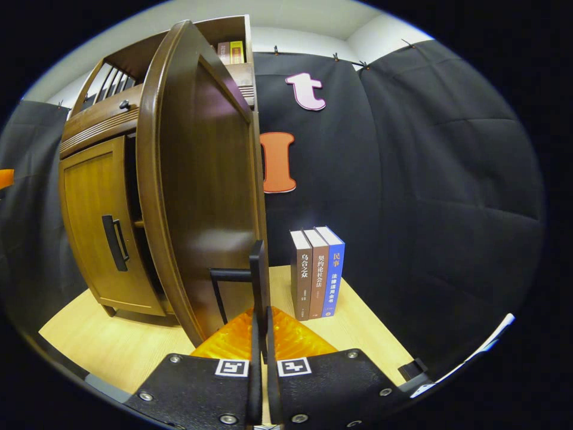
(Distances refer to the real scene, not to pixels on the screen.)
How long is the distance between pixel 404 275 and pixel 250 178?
993mm

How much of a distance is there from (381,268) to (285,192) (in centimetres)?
77.2

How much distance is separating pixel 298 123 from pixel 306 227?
620 millimetres

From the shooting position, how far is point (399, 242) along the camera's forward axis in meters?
0.903

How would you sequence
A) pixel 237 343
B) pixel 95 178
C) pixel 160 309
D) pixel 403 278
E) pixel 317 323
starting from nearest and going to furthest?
pixel 237 343 < pixel 95 178 < pixel 160 309 < pixel 317 323 < pixel 403 278

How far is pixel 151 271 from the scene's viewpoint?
1.290ft

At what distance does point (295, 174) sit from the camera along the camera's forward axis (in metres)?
0.947

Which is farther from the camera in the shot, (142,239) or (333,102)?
(333,102)

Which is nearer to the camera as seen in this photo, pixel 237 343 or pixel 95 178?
pixel 237 343

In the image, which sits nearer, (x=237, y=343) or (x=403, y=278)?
(x=237, y=343)

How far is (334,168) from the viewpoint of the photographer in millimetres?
959

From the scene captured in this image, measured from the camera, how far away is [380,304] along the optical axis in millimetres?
993

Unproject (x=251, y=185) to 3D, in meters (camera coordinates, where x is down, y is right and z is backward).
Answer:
(-0.061, -0.062, -0.335)

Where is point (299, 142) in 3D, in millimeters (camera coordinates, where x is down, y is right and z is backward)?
(-418, 80, -913)

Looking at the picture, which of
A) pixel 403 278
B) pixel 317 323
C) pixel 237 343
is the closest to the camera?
pixel 237 343

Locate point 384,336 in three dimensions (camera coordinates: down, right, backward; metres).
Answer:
(0.384, 0.302, -0.388)

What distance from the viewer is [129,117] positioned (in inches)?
10.39

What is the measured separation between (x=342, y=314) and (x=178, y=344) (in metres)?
0.533

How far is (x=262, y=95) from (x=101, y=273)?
1.126 metres

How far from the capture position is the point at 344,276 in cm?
108.6

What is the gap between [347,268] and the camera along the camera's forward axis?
107.8 centimetres

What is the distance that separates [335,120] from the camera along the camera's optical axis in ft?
2.982

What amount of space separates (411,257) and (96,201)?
1.272 meters
